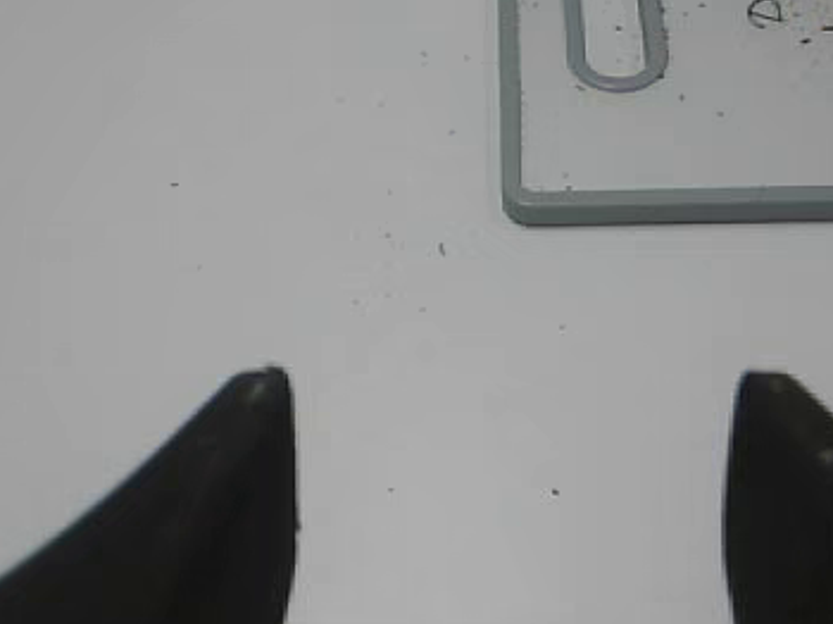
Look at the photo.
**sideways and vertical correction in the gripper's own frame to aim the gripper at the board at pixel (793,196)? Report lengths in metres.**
Right: 0.105 metres, down: 0.091 metres

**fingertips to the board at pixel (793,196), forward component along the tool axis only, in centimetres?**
28.7 centimetres

